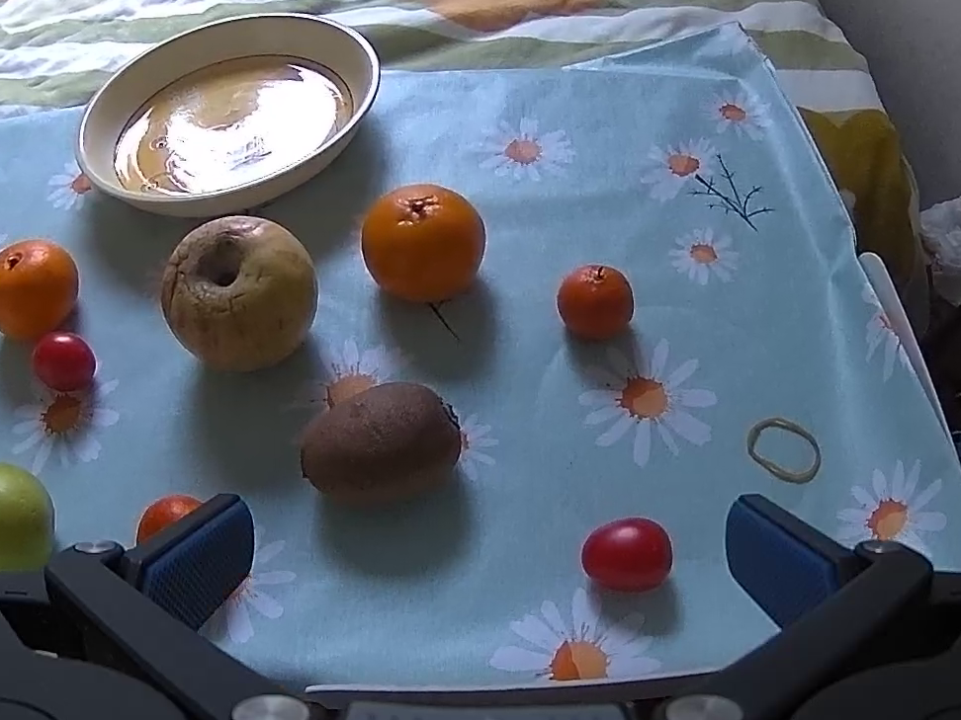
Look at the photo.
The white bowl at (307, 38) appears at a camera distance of four hundred seventy-nine millimetres.
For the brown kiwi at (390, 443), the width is forty-five millimetres.
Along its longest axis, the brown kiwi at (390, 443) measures sixty-seven millimetres.
